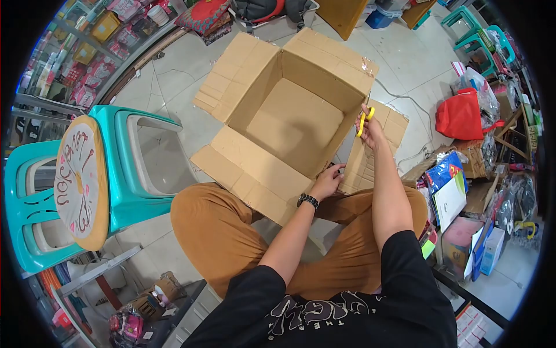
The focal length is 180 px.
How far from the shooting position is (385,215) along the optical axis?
0.955ft

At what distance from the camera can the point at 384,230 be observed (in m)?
0.278

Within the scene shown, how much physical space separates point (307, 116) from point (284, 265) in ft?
1.972

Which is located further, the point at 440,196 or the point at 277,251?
the point at 440,196

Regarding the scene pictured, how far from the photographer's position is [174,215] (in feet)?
0.952

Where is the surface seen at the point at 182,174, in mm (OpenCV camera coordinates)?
(-460, -8, 774)

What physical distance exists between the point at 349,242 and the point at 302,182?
22.0 centimetres

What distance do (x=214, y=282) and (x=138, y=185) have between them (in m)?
0.308

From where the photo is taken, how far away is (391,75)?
726 mm

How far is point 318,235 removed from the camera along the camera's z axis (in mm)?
752

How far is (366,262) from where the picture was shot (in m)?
0.339

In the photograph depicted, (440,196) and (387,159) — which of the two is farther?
(440,196)

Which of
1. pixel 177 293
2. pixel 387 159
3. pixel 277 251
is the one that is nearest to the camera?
pixel 277 251

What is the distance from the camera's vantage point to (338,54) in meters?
0.504

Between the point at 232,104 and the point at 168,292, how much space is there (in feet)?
3.229

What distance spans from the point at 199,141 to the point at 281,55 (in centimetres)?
51.6

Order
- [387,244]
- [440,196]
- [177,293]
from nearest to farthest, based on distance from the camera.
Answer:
[387,244]
[440,196]
[177,293]

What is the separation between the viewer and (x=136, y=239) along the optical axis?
2.697ft

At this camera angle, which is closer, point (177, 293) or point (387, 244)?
point (387, 244)

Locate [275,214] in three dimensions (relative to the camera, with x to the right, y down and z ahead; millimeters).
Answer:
(-6, 97, 455)

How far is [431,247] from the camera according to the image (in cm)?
48.8

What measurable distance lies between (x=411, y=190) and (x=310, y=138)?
0.475 m

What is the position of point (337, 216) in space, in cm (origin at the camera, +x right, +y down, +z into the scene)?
(18.8, 12.4, 52.4)
